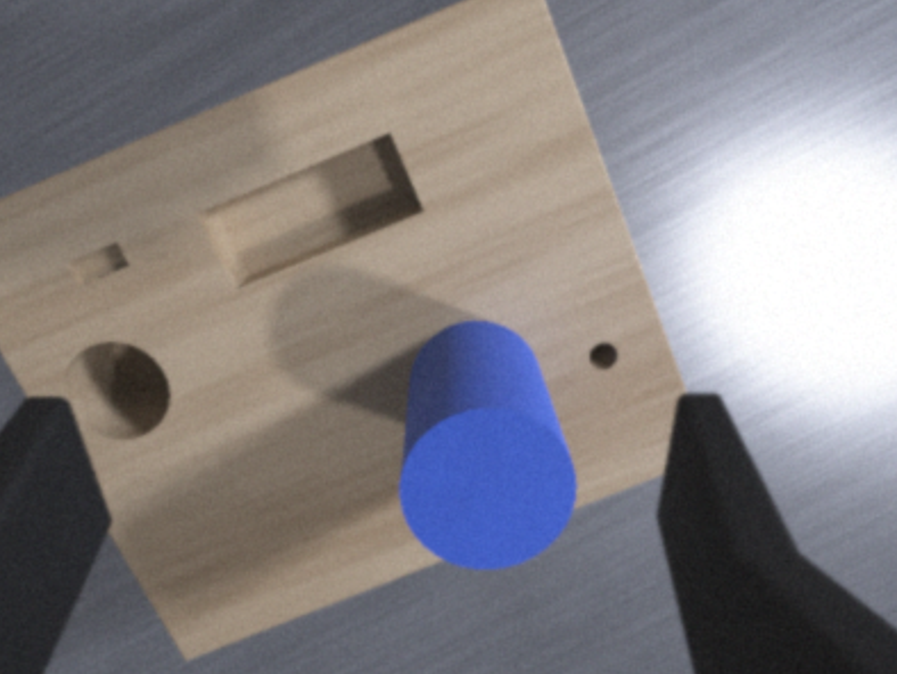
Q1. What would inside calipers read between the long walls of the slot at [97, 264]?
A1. 0.6 cm

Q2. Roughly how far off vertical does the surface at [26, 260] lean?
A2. 90 degrees

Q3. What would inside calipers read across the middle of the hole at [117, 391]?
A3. 2.6 cm

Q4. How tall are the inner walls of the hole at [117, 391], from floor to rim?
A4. 3.4 cm

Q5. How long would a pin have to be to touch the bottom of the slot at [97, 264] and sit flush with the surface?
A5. 0.3 cm

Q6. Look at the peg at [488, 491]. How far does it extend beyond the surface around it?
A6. 5.8 cm

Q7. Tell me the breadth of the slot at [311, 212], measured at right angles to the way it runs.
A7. 2.0 cm

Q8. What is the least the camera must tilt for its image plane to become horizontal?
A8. 17 degrees

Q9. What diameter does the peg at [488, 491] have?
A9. 3.3 cm

